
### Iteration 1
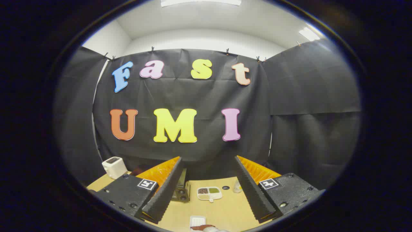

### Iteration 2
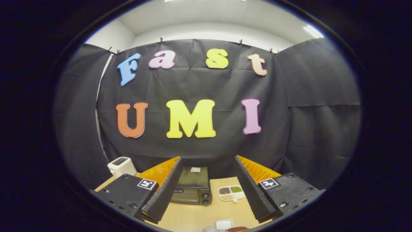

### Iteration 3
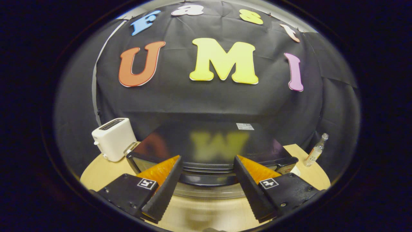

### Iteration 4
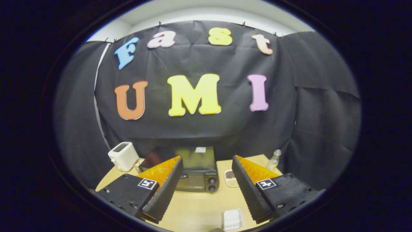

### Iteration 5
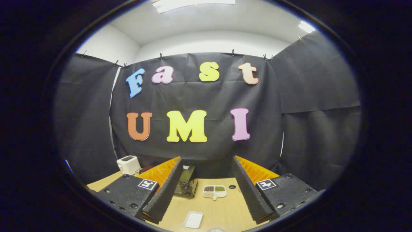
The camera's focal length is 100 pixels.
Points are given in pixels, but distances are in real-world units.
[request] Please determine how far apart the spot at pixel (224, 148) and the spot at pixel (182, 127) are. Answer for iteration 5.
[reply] 15.9 inches
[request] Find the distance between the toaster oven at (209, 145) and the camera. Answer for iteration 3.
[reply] 8.2 inches
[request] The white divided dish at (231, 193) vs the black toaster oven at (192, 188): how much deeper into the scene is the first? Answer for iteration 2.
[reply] 4.5 inches
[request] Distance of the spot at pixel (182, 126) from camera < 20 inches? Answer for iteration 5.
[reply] no
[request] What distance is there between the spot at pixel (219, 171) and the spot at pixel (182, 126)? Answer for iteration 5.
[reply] 21.7 inches
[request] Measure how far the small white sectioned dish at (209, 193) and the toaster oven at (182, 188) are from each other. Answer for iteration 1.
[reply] 10.2 inches
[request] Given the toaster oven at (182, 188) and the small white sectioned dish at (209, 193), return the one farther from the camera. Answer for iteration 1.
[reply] the small white sectioned dish
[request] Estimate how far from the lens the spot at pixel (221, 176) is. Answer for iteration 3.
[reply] 5.5 inches
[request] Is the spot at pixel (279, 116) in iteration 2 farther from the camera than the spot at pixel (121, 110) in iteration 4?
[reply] yes
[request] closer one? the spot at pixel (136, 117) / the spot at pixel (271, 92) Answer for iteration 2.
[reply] the spot at pixel (136, 117)
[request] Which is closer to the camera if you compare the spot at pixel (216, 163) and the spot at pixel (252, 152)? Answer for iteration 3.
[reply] the spot at pixel (216, 163)
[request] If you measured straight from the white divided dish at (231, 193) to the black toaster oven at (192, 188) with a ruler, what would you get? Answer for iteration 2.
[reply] 11.4 inches
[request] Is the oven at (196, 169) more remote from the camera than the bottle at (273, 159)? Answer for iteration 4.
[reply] no
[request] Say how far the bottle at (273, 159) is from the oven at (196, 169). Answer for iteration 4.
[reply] 16.9 inches
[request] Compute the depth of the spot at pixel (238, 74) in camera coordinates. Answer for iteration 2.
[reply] 29.8 inches
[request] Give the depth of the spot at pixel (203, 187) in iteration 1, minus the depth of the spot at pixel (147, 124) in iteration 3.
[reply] 3.9 inches
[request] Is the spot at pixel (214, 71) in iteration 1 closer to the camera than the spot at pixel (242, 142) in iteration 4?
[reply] no
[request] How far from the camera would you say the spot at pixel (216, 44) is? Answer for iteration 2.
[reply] 29.1 inches
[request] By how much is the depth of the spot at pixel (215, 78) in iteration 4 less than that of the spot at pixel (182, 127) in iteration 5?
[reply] 8.2 inches
